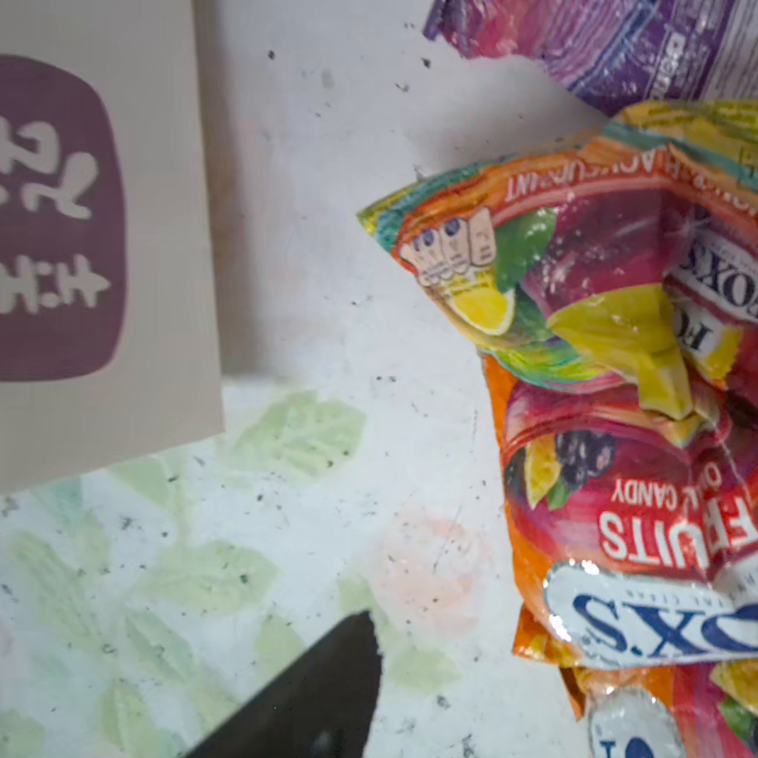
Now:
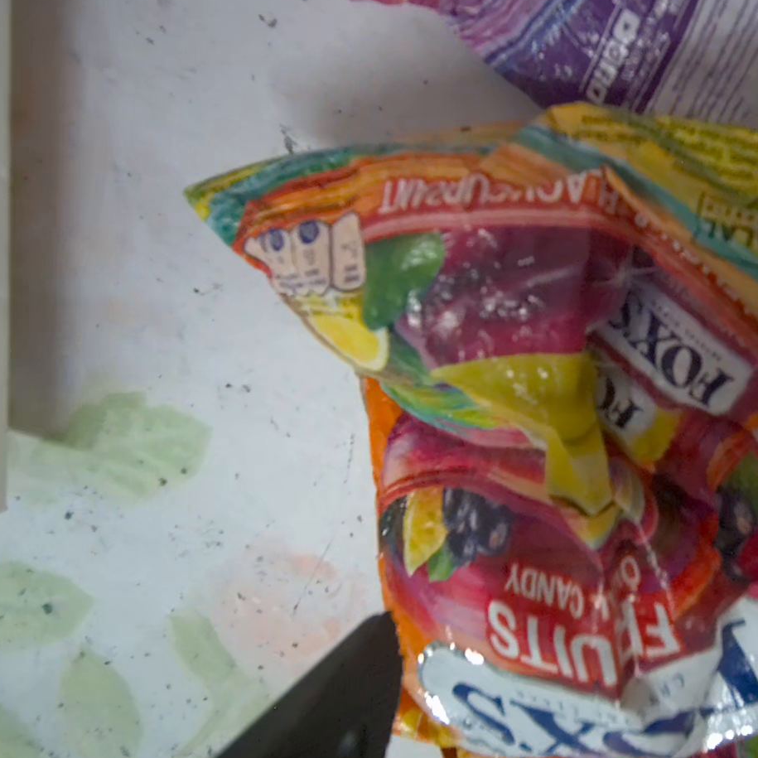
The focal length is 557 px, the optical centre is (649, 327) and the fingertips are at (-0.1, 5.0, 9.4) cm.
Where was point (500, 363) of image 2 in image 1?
[600, 298]
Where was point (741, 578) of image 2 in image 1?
out of view
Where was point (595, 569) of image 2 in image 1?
[683, 466]
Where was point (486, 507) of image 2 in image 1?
[592, 438]
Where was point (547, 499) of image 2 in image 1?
[641, 419]
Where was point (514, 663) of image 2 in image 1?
[624, 563]
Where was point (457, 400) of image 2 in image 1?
[563, 355]
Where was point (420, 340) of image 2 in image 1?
[539, 292]
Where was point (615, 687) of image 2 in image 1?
[707, 571]
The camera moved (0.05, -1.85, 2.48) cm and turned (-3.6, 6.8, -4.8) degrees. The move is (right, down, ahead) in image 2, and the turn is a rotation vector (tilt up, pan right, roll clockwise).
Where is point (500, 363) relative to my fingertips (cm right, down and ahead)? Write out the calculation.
Same point in image 1: (600, 298)
Lens distortion: small
With the camera's turn undone = (600, 298) rotated by (3.6, -6.8, 4.8) degrees = (536, 255)
Parallax in y = 255 - 363 = -108 px
Pixels from centre = 255 - 327 = -72 px
Depth = (focal length × move down - pixels from centre × move ahead) / parallax = (557 × (-1.85) - (-72) × 2.48) / (-108) = (-1030.45 - (-178.56)) / (-108) = -851.89 / (-108) = 7.9 cm
Right of the camera = (x - centre x) × depth / focal length = (500 - 649) × 7.9 / 557 = -2.1 cm
Down from the camera = (y - centre y) × depth / focal length = (363 - 327) × 7.9 / 557 = 0.5 cm
Offset = (right, down, depth) - fingertips = (-2.1, 0.5, 7.9) - (-0.1, 5.0, 9.4) = (-2.0, -4.5, -1.5) cm
Between the fingers? no
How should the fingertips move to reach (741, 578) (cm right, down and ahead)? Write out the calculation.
Same point in image 1: out of view, so can't triangulate
Depth by eye ≈ 10.5 cm
Right of the camera ≈ 1.7 cm
Down from the camera ≈ 4.4 cm
Offset = (right, down, depth) - fingertips = (1.7, 4.4, 10.5) - (-0.1, 5.0, 9.4) = (1.8, -0.6, 1.1) cm
Between the fingers? maybe
